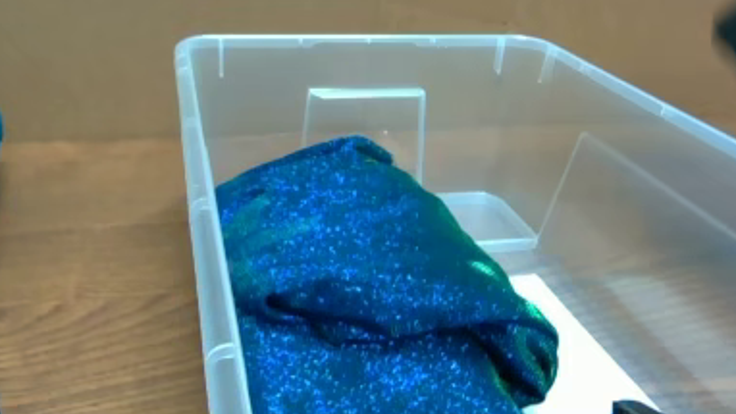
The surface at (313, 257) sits 31 centimeters from the camera.
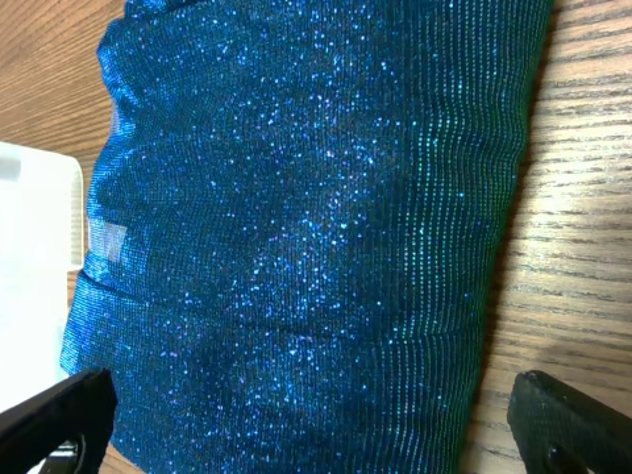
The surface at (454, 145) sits 10 centimeters from the camera.
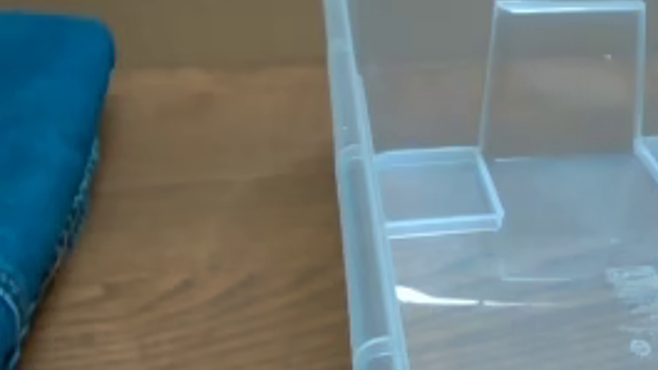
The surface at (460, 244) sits 41 centimeters from the camera.
